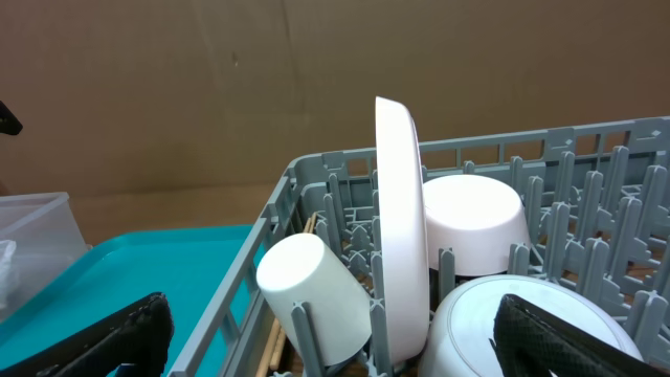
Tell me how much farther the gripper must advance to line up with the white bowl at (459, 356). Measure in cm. 4.8 cm
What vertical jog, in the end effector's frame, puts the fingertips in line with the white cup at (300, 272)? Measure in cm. Down by 8.1 cm
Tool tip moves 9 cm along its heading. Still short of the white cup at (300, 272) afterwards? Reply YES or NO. YES
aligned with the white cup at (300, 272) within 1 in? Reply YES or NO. NO
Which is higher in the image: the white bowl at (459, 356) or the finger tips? The finger tips
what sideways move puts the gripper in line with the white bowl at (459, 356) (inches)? Right by 2.5 in
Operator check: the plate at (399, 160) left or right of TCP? Right
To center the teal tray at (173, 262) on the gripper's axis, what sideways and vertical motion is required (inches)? Left by 8.6 in, down by 8.4 in
